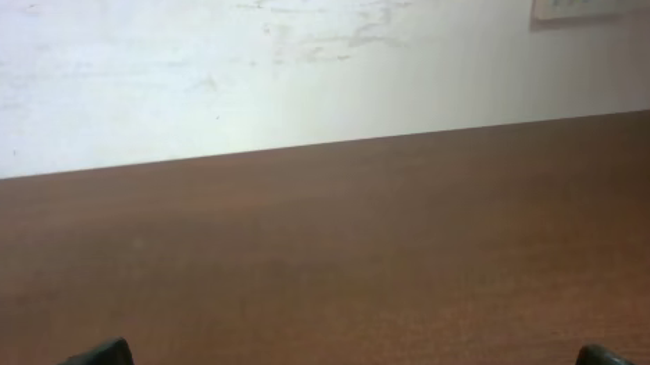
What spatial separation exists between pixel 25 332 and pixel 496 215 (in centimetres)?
41.3

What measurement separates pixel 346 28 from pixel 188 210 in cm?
28.5

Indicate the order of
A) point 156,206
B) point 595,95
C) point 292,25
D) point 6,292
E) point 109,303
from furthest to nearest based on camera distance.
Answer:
point 595,95, point 292,25, point 156,206, point 6,292, point 109,303

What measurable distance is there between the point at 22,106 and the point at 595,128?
2.404ft

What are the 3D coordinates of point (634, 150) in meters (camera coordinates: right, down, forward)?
(0.372, -0.039, 0.518)

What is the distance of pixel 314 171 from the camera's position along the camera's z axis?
21.72 inches

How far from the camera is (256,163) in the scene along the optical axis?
23.18 inches

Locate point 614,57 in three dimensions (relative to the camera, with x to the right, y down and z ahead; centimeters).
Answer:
(39.0, -16.9, 58.6)

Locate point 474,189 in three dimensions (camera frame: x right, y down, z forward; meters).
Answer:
(0.161, 0.008, 0.476)

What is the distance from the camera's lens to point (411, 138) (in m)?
0.614

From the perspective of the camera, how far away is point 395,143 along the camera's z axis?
600 mm

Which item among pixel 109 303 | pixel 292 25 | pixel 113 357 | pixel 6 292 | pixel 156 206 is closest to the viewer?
pixel 113 357

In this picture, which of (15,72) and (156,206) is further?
(15,72)

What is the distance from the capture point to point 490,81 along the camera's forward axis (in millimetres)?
594

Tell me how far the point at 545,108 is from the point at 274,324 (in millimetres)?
493

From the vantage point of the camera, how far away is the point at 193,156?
0.621 metres

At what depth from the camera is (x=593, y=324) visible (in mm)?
296

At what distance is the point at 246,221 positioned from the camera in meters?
0.466

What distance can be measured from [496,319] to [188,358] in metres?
0.219

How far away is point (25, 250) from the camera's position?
46.1 centimetres

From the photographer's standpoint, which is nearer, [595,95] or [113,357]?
[113,357]

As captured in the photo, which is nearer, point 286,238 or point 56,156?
point 286,238

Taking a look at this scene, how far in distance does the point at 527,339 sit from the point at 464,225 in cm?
14.3
